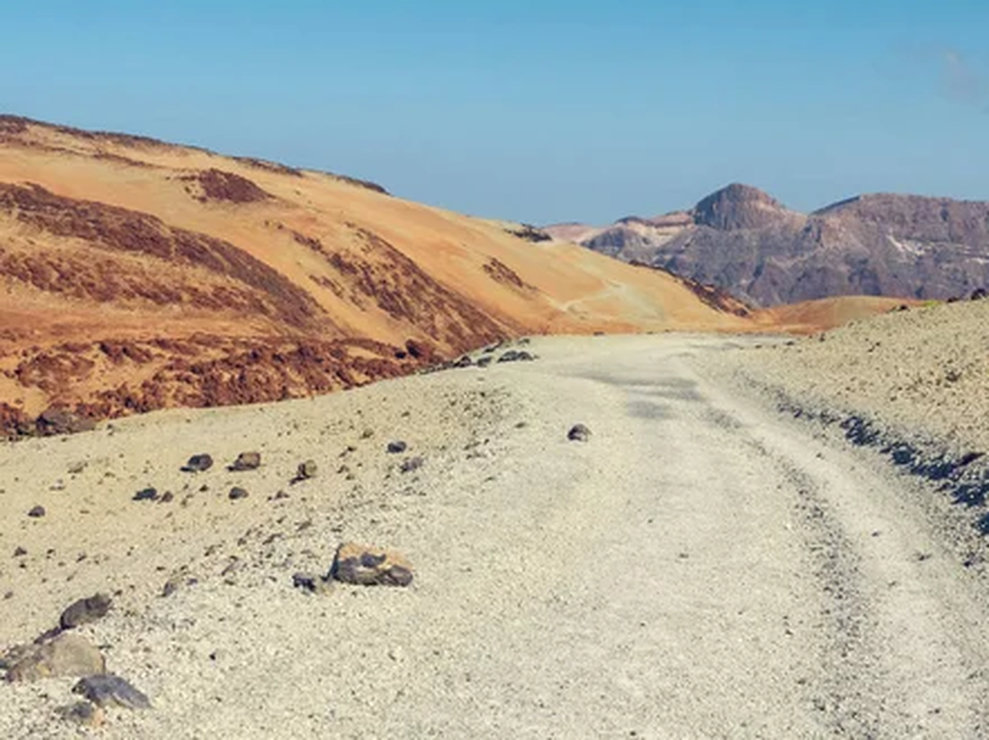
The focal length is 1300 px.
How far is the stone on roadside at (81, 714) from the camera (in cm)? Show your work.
Edge pixels: (60, 706), (100, 727)
Physical size ~ 30.2 cm
Apparent size = sqrt((100 - 60)**2 + (727 - 706)**2) = 45 px
Distance = focal length * physical size / apparent size = 1300 * 30.2 / 45 = 872.4 cm
